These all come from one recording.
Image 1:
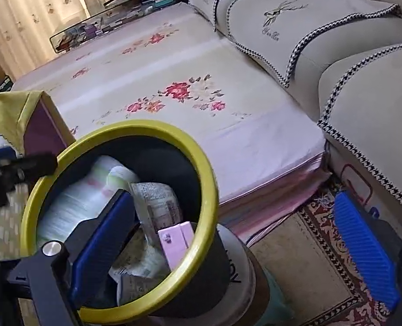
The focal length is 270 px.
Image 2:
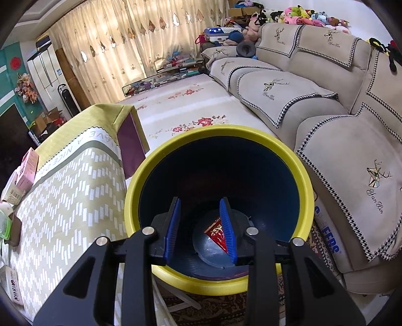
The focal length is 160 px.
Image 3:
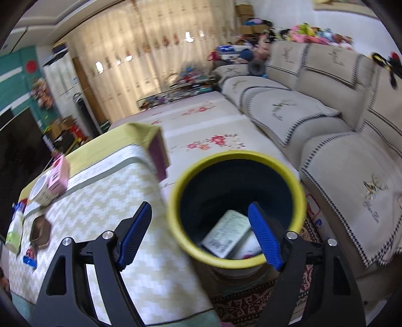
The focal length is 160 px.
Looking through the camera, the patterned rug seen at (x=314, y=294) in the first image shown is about 0.688m away.
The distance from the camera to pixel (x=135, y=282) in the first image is 0.299m.
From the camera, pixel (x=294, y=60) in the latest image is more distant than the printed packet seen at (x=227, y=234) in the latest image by 0.748m.
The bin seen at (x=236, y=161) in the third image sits 0.321m from the camera.
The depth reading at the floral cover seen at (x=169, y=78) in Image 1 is 1.267m.
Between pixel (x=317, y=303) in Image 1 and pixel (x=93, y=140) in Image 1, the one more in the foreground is pixel (x=93, y=140) in Image 1.
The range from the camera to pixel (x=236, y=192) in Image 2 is 0.284m.
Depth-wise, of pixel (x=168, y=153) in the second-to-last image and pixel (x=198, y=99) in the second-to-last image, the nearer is pixel (x=168, y=153) in the second-to-last image.
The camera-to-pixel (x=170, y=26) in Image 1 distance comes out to 1.733m.
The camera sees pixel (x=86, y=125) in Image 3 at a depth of 1.930m.
